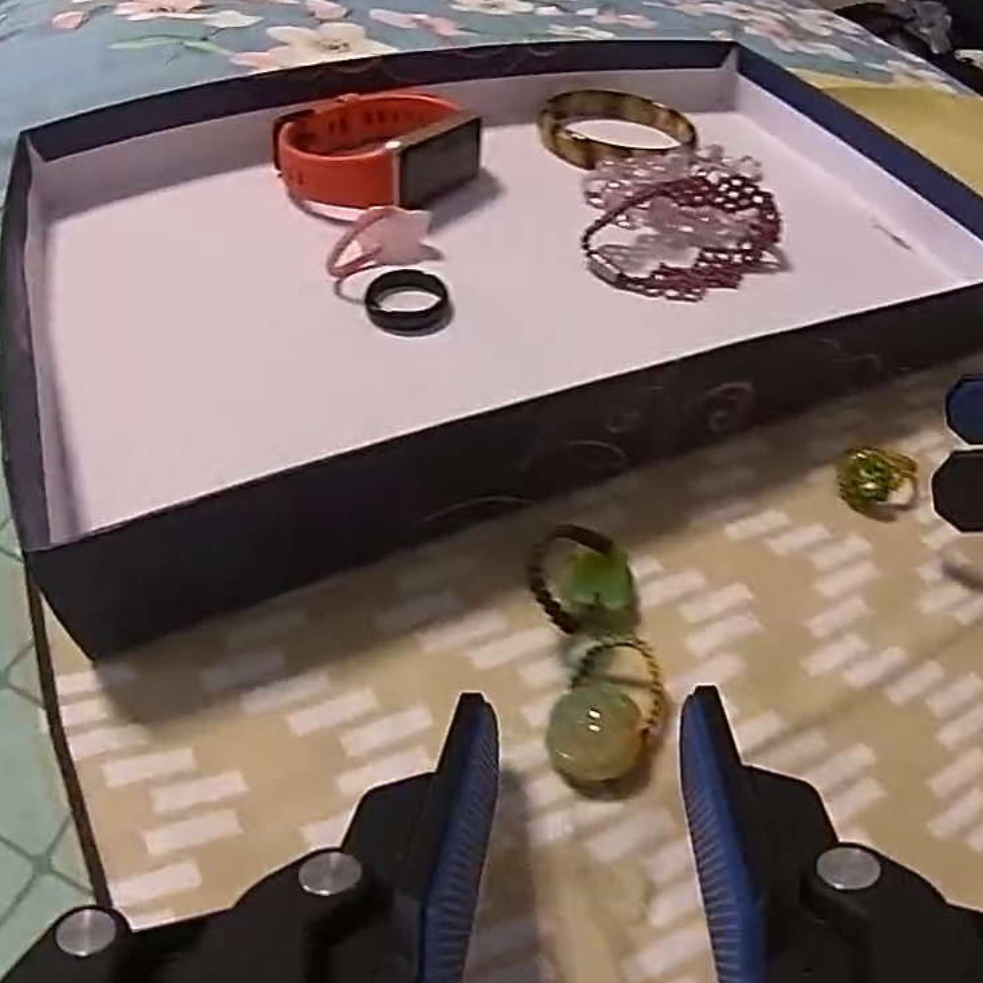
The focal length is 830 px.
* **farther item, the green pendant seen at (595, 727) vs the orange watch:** the orange watch
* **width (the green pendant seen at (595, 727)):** 1.6 centimeters
